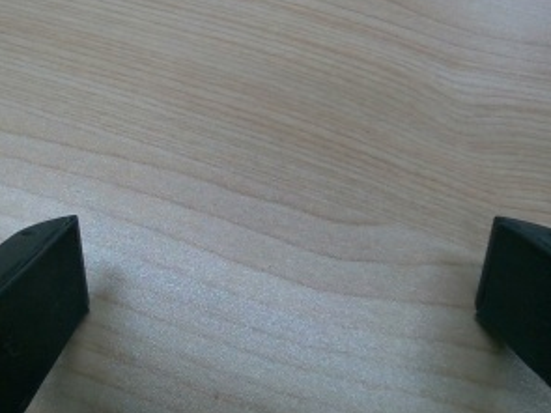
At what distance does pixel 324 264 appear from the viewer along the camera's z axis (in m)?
0.102

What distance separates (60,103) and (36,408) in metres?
0.084

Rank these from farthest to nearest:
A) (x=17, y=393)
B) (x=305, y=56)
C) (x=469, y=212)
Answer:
(x=305, y=56), (x=469, y=212), (x=17, y=393)

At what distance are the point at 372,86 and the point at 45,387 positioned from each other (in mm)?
119

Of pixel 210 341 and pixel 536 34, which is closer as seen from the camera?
pixel 210 341

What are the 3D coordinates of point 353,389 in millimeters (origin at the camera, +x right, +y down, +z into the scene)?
(17, 40, 90)

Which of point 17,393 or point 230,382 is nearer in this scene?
point 17,393

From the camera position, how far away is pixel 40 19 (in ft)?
0.439

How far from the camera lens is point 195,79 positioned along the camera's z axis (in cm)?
12.5

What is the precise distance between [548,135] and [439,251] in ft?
0.169

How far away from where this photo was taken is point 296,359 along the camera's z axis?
9.2 centimetres

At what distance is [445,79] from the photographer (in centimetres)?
12.9

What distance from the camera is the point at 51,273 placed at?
0.224 feet

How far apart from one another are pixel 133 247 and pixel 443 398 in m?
0.079

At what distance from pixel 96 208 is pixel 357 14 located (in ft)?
0.351

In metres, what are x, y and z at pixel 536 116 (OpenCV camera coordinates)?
(0.076, -0.026, 0.125)

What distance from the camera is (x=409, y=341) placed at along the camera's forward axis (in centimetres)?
9.5

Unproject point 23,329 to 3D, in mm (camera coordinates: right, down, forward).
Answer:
(-39, 19, 60)

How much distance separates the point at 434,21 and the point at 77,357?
14.8cm

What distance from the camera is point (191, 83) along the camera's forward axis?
0.124m

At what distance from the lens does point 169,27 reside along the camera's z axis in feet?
0.441

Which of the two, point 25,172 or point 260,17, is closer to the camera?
point 25,172

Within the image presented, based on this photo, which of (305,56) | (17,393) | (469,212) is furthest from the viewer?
(305,56)
